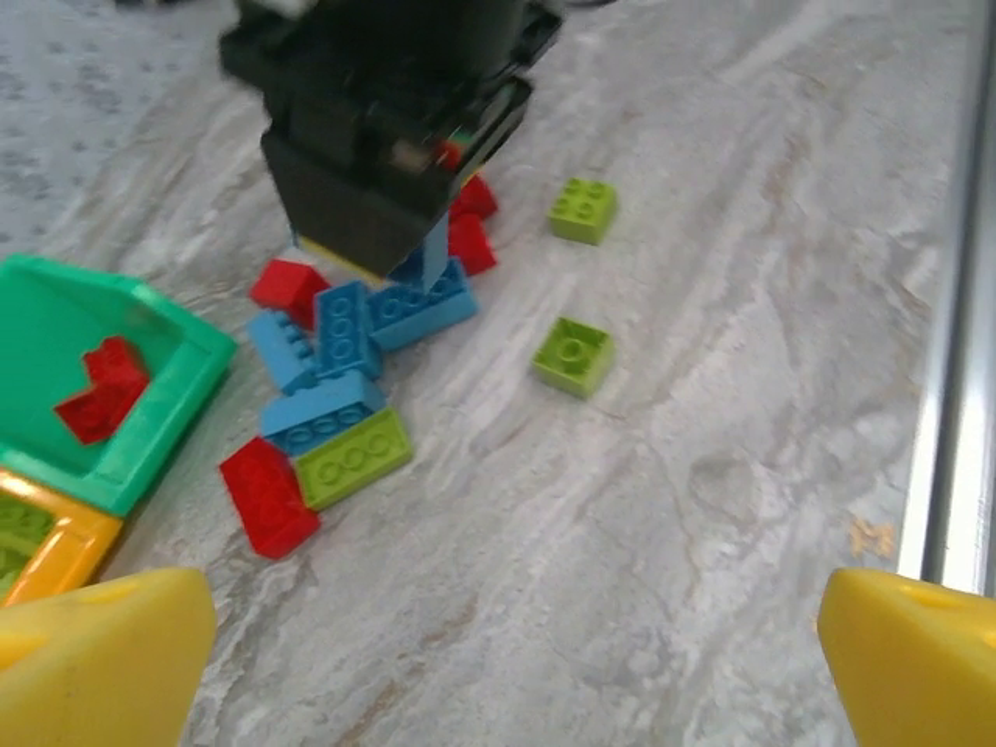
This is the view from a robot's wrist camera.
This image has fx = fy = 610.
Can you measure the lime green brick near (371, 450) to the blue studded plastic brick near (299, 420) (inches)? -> 1.7in
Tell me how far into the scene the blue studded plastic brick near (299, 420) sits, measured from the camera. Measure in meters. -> 0.333m
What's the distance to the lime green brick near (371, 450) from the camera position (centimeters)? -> 33.3cm
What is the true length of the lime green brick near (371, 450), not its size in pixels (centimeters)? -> 6.6cm
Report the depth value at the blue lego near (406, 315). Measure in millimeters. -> 365mm
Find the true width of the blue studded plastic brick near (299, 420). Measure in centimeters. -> 3.1cm
